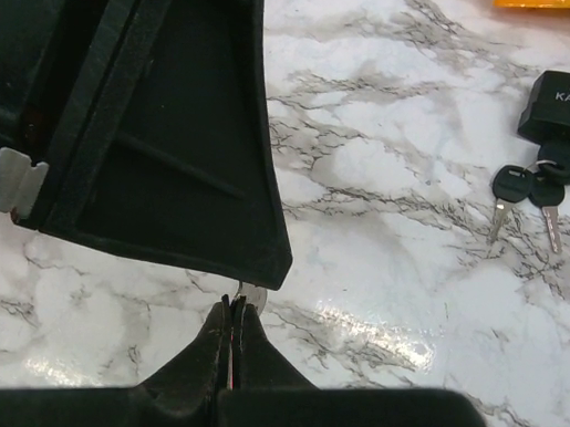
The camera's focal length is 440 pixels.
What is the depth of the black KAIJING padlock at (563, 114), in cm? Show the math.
Real span ~ 5.3 cm
Opposite edges: (561, 142), (568, 73)
Span in the image = sqrt((568 - 561)**2 + (142 - 73)**2) = 69 px
Depth = focal length * real span / span in the image = 440 * 5.3 / 69 = 33.8 cm
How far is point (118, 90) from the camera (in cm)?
8.1
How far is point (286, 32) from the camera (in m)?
0.36
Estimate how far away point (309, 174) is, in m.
0.34
